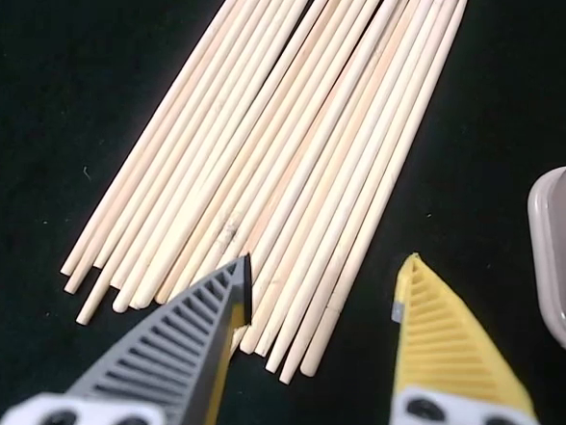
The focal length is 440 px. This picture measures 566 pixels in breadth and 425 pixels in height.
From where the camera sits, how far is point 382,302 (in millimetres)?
161

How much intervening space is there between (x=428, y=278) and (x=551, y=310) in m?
0.065

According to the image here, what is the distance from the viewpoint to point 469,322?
0.323 feet

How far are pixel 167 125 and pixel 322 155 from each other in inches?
2.75

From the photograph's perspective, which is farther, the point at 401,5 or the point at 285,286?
the point at 401,5

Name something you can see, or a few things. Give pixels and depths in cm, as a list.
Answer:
- pale wooden chopsticks (292, 160): 18.0 cm

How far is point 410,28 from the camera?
0.198 metres

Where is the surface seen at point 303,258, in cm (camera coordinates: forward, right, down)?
(16.6, 0.8, 1.7)

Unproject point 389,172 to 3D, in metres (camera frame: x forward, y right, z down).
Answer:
(0.175, 0.042, -0.016)

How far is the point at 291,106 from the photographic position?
0.189 m

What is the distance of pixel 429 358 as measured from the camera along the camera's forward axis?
0.092m

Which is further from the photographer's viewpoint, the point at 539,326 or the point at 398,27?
the point at 398,27

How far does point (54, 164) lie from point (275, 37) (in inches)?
4.53

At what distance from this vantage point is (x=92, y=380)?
0.278 feet

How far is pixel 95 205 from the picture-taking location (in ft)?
0.595

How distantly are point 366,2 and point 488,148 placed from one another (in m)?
0.089

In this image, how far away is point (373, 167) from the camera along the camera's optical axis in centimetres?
17.6
